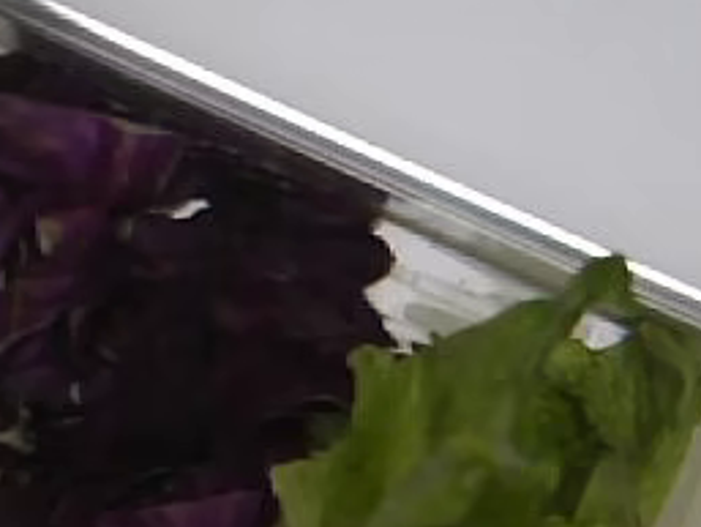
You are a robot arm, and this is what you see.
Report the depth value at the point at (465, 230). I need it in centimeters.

28.4 centimeters.

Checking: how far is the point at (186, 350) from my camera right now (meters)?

0.265 meters.

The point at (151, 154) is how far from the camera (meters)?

0.283 meters.

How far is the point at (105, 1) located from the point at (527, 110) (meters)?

0.099 meters.

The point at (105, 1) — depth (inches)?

12.1 inches.

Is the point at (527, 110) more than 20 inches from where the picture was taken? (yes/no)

No.

